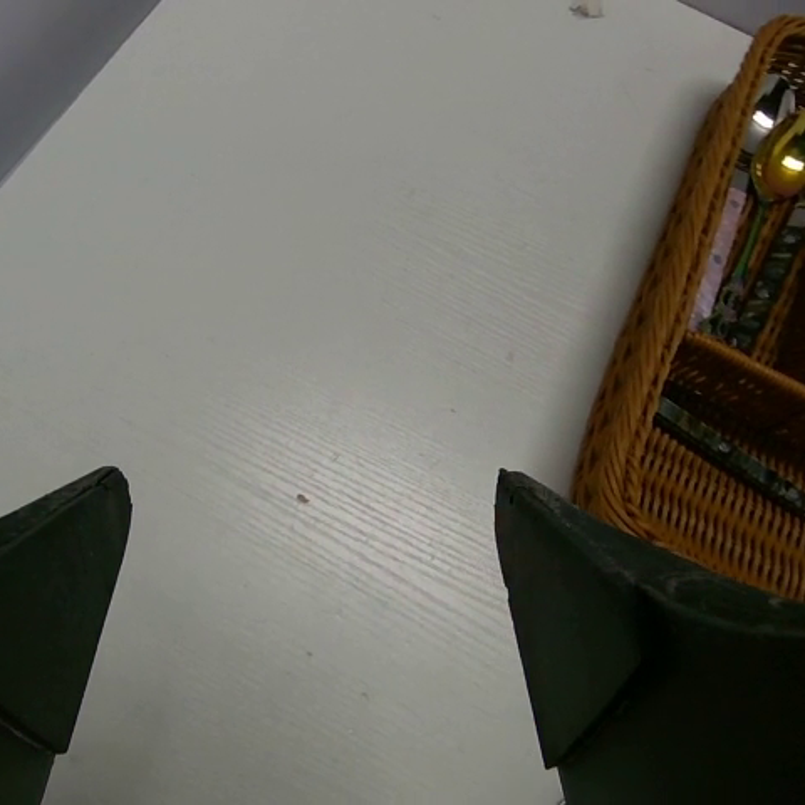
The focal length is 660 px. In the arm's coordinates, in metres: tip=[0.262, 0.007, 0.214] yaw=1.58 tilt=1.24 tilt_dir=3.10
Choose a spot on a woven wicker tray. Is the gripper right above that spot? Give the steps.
Woven wicker tray: pixel (772, 398)
Where the gripper would land: (265, 577)
Offset right in the image ~ 0.266 m
Offset up in the image ~ 0.092 m
Image right, in the arm's axes = (cos(yaw), sin(yaw)) = (cos(1.58), sin(1.58)) = (-0.009, 1.000)
Image up, in the arm's axes = (-sin(yaw), cos(yaw)) = (-1.000, -0.009)
Move = offset right * image right + offset up * image up = 0.266 * (-0.009, 1.000) + 0.092 * (-1.000, -0.009) = (-0.094, 0.265) m
New position = tip + move = (0.262, 0.007) + (-0.094, 0.265) = (0.168, 0.272) m
Distance to move = sqrt((-0.094)**2 + 0.265**2) = 0.281 m
Lined up (within 0.02 m)? 0.281 >= 0.02, so no
